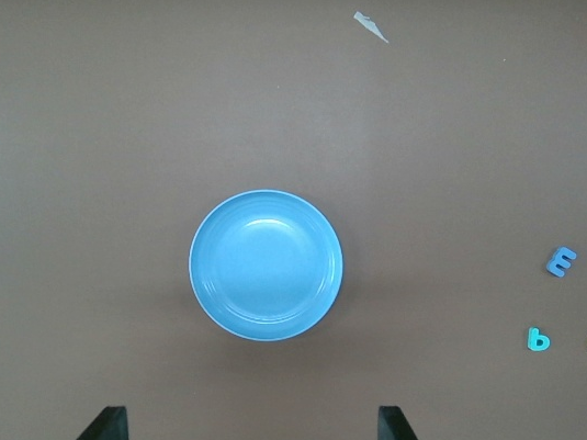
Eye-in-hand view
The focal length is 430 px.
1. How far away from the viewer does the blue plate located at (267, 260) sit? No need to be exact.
563 mm
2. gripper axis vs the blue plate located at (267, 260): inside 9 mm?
no
